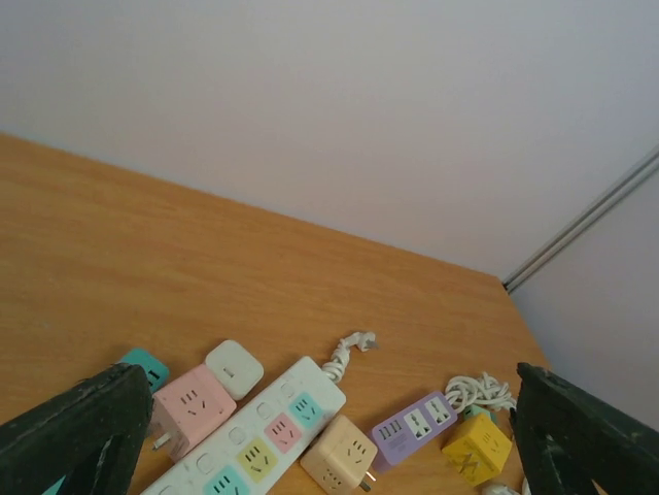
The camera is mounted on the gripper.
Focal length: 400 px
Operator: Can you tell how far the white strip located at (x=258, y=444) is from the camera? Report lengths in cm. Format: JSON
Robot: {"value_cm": 41.8}
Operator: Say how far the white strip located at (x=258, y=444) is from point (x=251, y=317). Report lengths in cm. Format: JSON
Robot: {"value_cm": 18.6}
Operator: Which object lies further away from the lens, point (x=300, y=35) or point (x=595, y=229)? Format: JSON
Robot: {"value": "point (x=595, y=229)"}
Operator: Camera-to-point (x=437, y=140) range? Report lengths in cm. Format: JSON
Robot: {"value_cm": 70.9}
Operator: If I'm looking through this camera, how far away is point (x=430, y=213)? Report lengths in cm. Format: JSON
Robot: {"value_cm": 83.2}
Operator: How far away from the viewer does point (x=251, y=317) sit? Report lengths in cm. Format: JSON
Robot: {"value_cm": 56.7}
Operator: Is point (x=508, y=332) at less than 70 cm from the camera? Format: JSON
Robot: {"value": false}
